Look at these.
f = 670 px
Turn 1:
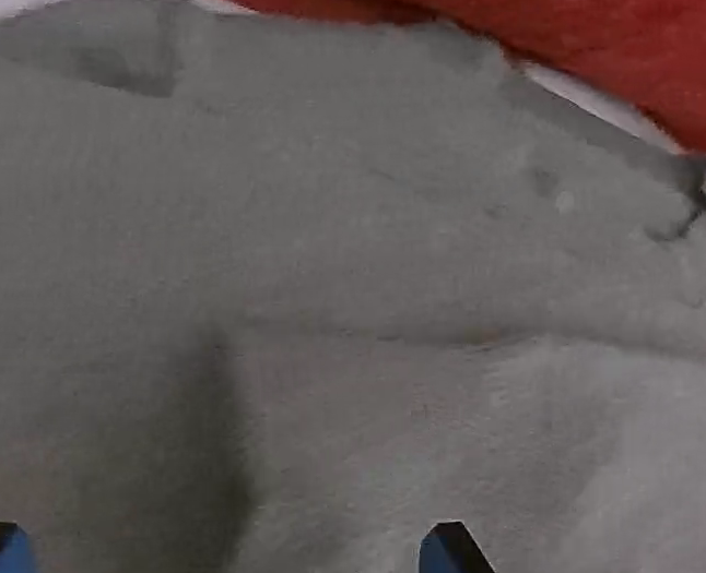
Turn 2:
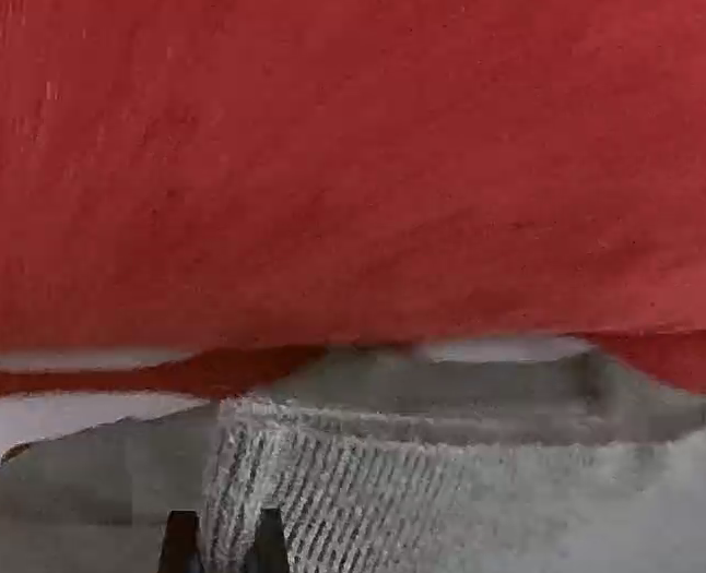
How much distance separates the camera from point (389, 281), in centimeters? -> 21.8 cm
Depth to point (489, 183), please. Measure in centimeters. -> 18.7 cm
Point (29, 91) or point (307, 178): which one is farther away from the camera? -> point (307, 178)
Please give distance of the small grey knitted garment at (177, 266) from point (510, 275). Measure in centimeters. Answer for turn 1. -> 9.8 cm
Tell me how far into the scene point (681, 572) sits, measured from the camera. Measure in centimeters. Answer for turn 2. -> 17.7 cm
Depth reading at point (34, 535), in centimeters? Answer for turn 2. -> 20.4 cm
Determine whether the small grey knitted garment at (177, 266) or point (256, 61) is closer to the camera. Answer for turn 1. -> the small grey knitted garment at (177, 266)
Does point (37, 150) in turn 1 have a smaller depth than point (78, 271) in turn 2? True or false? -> true
